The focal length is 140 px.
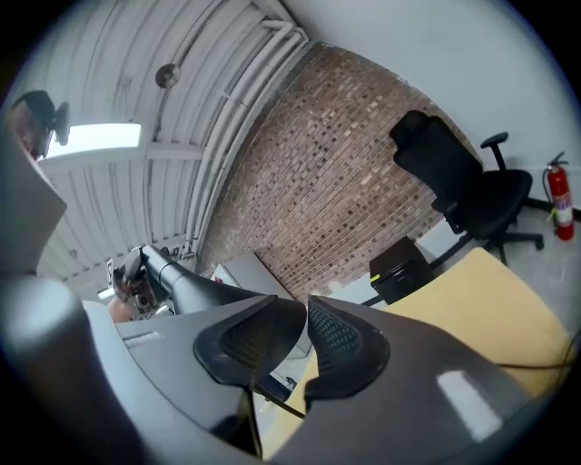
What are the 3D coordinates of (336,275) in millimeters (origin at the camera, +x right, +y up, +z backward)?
(512, -529, -1497)

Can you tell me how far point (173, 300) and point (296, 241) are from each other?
4.952ft

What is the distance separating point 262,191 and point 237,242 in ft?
3.30

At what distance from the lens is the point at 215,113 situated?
4.273 feet

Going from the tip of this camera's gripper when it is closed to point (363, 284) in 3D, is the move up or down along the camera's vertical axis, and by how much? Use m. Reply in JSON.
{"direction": "down", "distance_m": 0.559}

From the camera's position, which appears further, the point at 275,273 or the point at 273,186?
the point at 275,273

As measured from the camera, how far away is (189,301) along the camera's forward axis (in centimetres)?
11.7

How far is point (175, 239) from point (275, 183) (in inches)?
100.65

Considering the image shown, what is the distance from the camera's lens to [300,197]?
145.0 centimetres

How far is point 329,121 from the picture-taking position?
1.09 m

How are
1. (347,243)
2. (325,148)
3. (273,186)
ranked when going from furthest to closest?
(273,186)
(347,243)
(325,148)

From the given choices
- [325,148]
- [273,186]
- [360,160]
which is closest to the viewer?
[360,160]

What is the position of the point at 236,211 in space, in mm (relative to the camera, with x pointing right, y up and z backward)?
(-840, 283, -1980)

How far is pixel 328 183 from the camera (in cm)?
127.1

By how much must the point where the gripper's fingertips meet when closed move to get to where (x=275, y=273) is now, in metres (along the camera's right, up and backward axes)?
(-0.234, -0.592, -1.836)

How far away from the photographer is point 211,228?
8.118 feet

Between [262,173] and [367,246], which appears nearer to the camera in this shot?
[367,246]

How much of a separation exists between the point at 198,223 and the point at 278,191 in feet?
5.49

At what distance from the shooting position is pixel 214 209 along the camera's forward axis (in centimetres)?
225.3

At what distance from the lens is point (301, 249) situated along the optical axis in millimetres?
1616

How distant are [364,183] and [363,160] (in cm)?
20.5

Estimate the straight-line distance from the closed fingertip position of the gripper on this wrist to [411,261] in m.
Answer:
1.03

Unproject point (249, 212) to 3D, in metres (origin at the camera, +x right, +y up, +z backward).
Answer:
(-0.599, 0.236, -1.863)

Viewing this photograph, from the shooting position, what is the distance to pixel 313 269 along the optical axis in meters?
1.61

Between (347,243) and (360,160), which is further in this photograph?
(347,243)

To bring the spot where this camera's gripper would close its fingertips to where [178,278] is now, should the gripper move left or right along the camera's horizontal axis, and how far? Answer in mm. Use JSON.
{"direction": "left", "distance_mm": 141}

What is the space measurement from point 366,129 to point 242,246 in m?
2.19
